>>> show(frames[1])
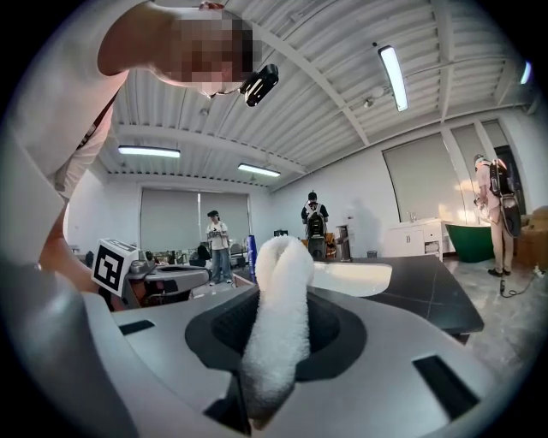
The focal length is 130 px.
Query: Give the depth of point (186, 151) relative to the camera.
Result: 2.32 m.
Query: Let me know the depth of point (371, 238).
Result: 2.66 m.
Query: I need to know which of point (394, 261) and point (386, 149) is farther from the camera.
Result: Point (386, 149).
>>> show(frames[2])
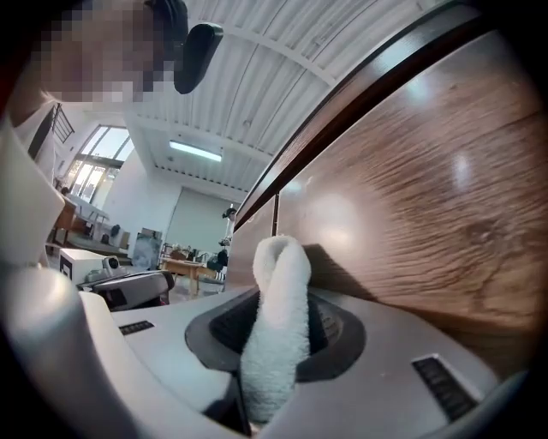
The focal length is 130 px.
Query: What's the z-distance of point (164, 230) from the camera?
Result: 3.00 m.
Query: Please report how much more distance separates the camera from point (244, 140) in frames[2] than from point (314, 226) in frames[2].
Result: 2.28 m.
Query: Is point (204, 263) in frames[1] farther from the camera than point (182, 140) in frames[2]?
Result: Yes.
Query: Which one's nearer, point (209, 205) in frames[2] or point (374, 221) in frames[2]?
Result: Point (374, 221) in frames[2].
